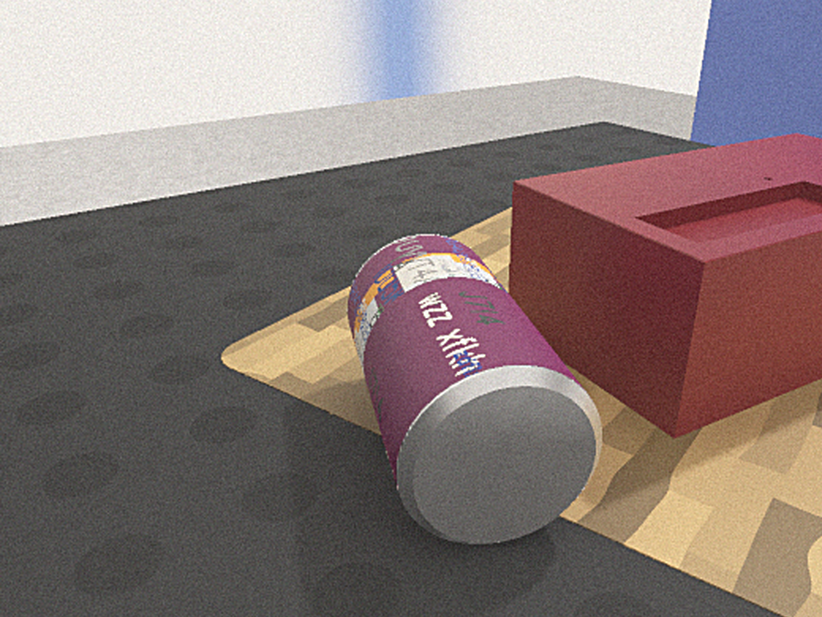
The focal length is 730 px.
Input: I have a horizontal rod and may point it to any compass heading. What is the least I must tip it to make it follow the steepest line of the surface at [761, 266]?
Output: 90 deg.
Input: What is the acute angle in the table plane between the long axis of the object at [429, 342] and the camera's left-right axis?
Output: 78 deg.
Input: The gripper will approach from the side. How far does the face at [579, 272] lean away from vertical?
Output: 0 deg.
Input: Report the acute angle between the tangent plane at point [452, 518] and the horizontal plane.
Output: 90 deg.
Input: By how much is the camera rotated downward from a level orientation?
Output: 26 deg.
